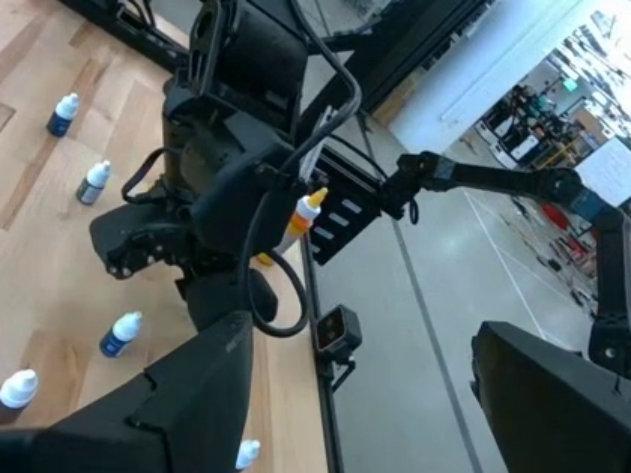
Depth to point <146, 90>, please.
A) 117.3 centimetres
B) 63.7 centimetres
B
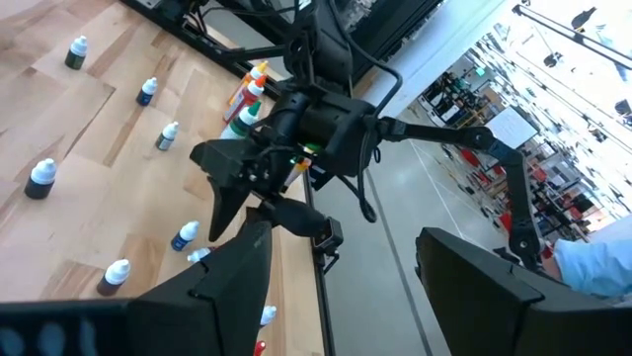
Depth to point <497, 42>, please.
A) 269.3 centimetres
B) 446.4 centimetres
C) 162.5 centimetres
B
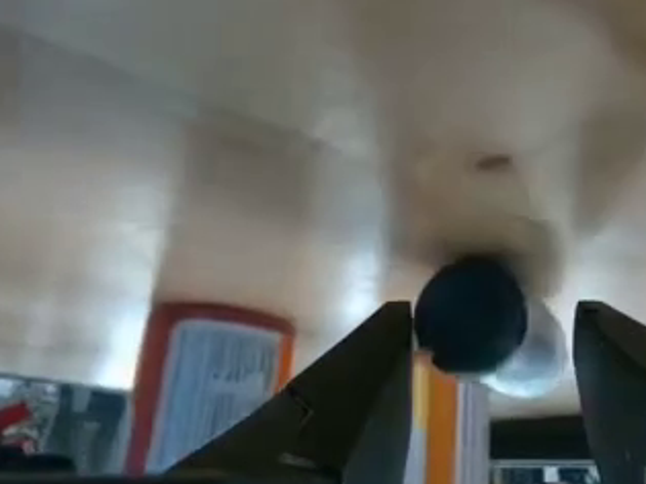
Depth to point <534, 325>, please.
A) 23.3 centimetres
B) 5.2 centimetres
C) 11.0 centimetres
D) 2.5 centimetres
C
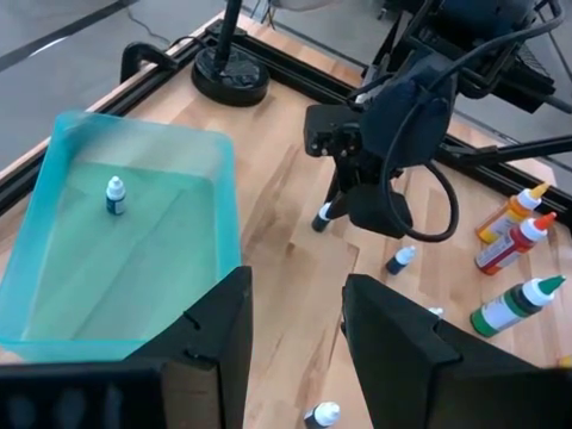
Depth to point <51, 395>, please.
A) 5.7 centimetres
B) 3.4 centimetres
B
